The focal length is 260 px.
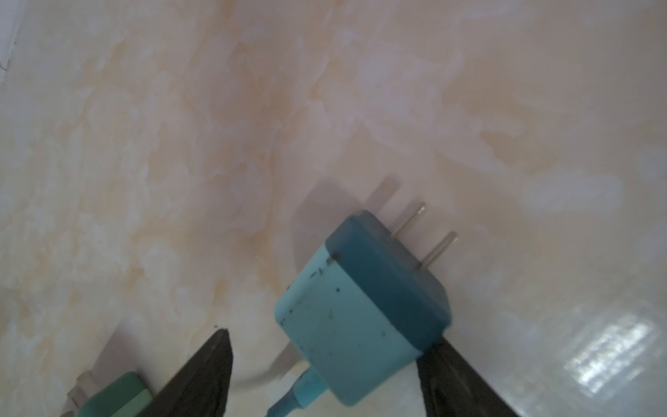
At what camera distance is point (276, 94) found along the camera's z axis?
0.113 meters

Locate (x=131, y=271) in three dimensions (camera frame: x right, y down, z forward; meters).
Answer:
(-0.115, 0.033, 0.146)

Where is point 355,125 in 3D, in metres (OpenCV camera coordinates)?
(0.009, -0.032, 0.104)

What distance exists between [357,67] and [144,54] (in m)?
0.119

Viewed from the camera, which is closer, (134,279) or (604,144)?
(604,144)

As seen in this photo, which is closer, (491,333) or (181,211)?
(491,333)

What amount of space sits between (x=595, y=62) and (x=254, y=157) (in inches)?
4.93

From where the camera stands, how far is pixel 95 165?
0.149 metres

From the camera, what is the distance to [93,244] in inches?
6.06

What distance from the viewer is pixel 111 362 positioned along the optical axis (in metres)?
0.155

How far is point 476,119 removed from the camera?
0.092m

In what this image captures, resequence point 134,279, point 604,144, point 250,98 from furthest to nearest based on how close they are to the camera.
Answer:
point 134,279 > point 250,98 > point 604,144

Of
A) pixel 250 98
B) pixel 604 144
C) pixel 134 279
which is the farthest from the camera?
pixel 134 279

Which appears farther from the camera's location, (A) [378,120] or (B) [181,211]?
(B) [181,211]

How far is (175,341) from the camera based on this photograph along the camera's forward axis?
5.47 inches

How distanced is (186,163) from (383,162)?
0.325 ft

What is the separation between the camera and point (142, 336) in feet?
0.479

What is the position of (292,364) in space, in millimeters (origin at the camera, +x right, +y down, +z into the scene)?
(-19, 65, 120)

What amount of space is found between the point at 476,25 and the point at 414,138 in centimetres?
4.1

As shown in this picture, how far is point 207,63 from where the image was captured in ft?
0.400

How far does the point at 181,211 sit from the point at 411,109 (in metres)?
0.119

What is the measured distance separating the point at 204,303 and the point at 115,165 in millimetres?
92

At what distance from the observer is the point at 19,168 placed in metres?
0.172
